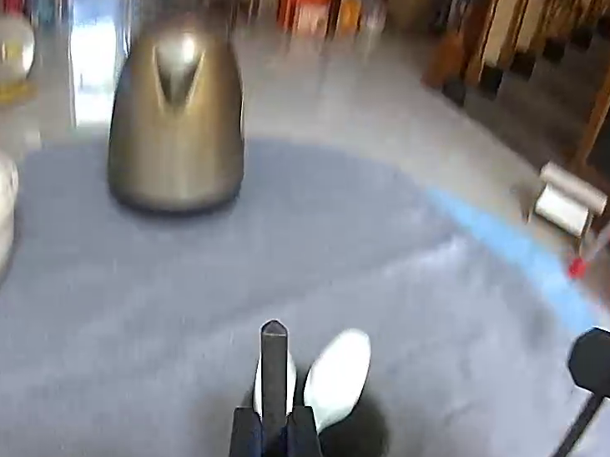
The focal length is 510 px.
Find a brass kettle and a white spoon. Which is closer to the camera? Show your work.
Brass kettle: pixel (174, 141), depth ≈ 49.1 cm
White spoon: pixel (337, 379), depth ≈ 27.8 cm
Comparison: 27.8 < 49.1
Closer to the camera: white spoon
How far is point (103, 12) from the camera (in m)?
3.55
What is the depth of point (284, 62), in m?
2.99
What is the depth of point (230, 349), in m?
0.43
